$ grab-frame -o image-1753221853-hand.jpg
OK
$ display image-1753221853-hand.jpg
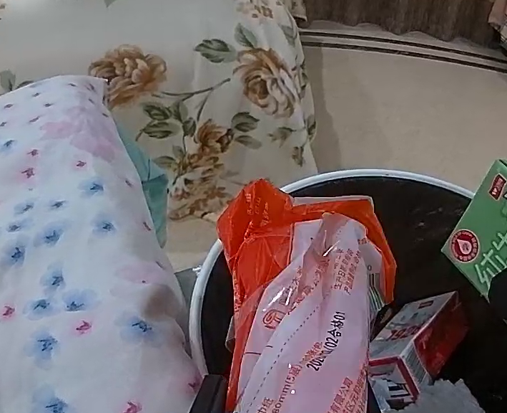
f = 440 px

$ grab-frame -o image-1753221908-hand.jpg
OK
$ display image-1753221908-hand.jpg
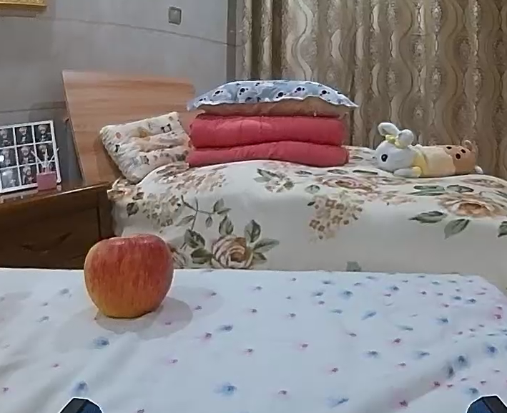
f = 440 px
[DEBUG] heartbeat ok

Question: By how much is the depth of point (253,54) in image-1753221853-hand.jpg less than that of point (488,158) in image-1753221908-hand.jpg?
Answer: 1.147 m

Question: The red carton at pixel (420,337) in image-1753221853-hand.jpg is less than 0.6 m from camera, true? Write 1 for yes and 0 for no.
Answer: 1

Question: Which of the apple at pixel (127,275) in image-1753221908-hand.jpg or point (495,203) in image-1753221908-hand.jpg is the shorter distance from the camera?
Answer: the apple at pixel (127,275) in image-1753221908-hand.jpg

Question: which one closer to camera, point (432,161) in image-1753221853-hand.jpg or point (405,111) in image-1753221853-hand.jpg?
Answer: point (432,161) in image-1753221853-hand.jpg

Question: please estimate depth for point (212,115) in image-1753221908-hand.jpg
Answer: roughly 1.587 m

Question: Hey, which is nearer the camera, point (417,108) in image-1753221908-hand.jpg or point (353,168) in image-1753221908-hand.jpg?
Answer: point (353,168) in image-1753221908-hand.jpg

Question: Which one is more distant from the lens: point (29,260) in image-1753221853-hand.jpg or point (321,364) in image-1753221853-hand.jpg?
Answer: point (29,260) in image-1753221853-hand.jpg

